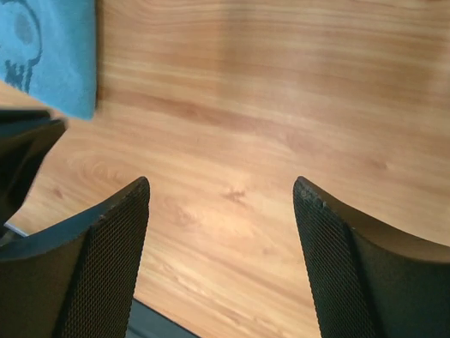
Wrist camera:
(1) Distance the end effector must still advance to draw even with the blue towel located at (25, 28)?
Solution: 0.190 metres
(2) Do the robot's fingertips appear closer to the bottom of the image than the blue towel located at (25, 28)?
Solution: yes
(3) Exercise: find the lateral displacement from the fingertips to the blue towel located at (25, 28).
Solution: 0.180 metres to the left
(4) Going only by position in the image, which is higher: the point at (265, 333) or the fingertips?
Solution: the fingertips
